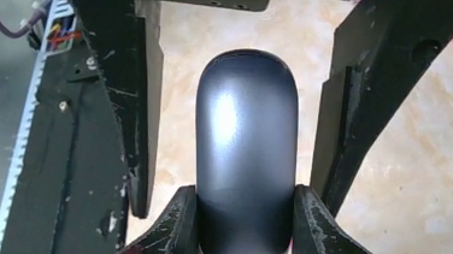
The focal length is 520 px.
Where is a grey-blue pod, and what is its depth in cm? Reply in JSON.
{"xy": [245, 112], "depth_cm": 12.8}
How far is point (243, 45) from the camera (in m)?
0.507
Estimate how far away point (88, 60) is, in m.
0.537
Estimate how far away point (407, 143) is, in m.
0.407
